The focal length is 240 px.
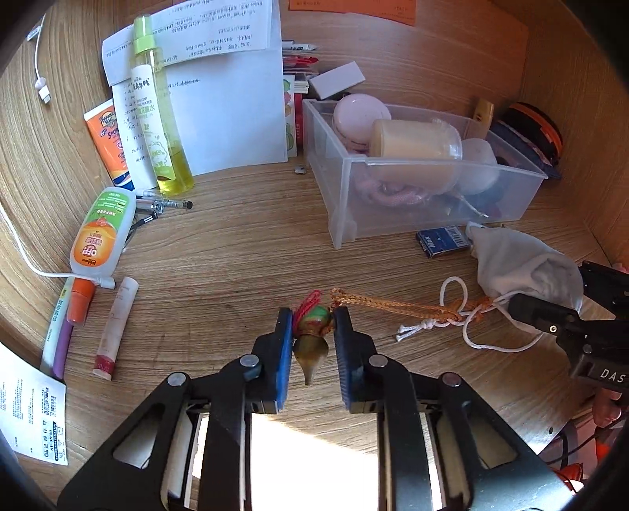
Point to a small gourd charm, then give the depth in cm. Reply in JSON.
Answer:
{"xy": [311, 337], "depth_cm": 10.4}

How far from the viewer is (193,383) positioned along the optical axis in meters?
0.065

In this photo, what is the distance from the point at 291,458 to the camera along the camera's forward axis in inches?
3.64

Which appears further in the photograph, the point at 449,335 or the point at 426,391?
the point at 449,335

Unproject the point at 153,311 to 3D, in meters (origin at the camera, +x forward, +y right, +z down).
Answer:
(0.147, -0.120, 0.042)

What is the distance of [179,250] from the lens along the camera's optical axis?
0.187m

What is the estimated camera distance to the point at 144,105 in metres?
0.157

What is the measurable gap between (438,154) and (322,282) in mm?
131

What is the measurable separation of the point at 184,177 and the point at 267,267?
0.162m

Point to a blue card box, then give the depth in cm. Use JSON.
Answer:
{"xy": [442, 242], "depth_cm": 18.6}

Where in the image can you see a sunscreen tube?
[108,142]

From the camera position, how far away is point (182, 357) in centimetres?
12.7

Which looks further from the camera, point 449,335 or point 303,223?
point 303,223

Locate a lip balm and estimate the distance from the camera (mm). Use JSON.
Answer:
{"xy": [116, 318], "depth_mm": 126}

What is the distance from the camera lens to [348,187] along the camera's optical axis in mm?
147

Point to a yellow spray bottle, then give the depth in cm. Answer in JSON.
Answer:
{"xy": [157, 126], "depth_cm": 17.9}

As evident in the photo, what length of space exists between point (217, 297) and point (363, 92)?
0.385 metres

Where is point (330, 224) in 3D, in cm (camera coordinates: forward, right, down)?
(19.1, 1.2, -2.4)

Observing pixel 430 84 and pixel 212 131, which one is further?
pixel 430 84

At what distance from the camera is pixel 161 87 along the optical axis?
15.9 centimetres

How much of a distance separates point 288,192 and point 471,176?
173mm

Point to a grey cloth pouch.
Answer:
(523,267)

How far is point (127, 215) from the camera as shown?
7.41 inches
